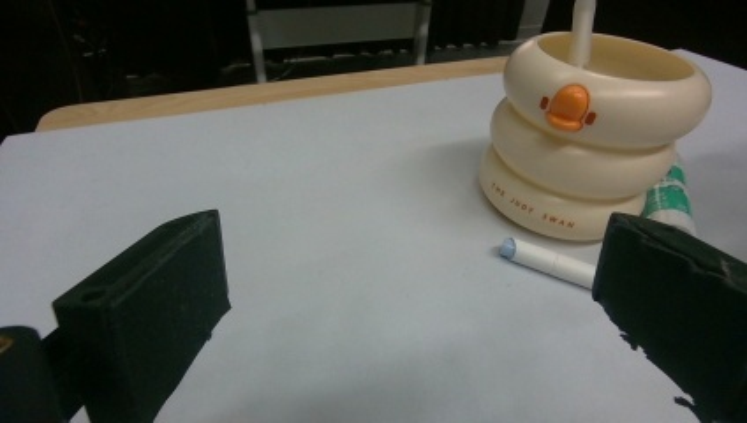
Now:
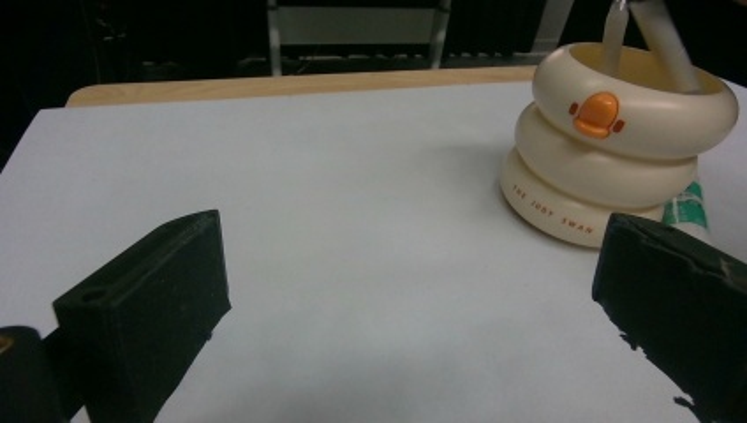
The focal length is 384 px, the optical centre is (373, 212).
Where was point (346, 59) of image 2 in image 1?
[331, 59]
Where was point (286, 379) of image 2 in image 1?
[263, 403]
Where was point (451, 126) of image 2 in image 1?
[431, 124]
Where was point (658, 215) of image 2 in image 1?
[639, 204]
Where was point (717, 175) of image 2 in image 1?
[701, 156]
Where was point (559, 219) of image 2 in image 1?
[540, 215]
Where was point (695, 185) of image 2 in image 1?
[675, 169]
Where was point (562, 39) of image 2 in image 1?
[545, 25]
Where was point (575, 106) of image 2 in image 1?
[545, 100]
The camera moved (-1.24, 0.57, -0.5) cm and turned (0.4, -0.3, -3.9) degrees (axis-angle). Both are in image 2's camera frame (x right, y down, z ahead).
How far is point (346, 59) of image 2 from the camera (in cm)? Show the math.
Same point in image 1: (331, 59)
Lens distortion: small
Corrected for the turn = (331, 59) rotated by (-0.4, 0.3, 3.9) degrees = (344, 60)
Parallax in x = 344 − 346 = -2 px, too small to triangulate
Depth by eye ≈ 209.4 cm
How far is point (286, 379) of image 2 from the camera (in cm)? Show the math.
Same point in image 1: (263, 403)
Lens distortion: small
Corrected for the turn = (263, 403) rotated by (-0.4, 0.3, 3.9) degrees = (252, 398)
Parallax in x = 252 − 286 = -34 px
Pixels from centre = 252 − 373 = -121 px
Depth = (focal length × move right − pixels from centre × move ahead) ÷ parallax = (384 × (-1.24) − (-121) × (-0.5)) ÷ (-34) = (-476.16 − 60.5) ÷ (-34) = -536.66 ÷ (-34) = 15.8 cm
